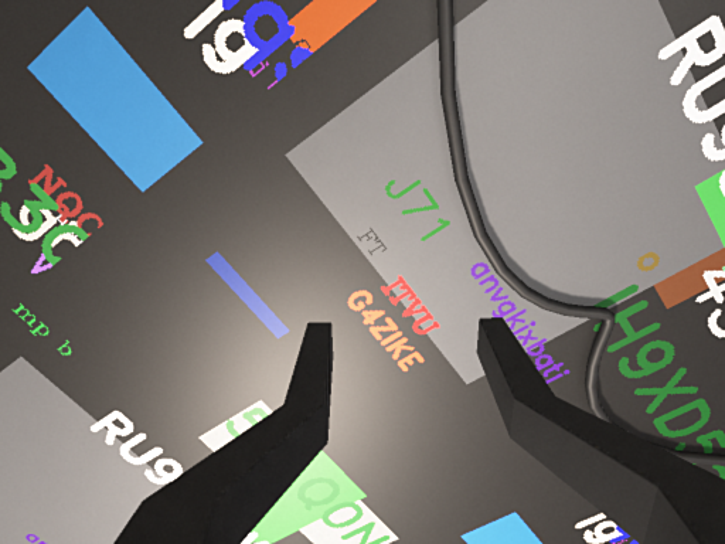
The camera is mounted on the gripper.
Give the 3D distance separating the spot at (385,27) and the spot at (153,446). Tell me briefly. Best guess: 19.9 cm.
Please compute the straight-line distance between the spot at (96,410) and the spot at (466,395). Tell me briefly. About 15.9 cm apart.
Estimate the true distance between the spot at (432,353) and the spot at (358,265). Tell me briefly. Roughly 4.8 cm in a straight line.
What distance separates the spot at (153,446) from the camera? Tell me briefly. That's 24.1 cm.
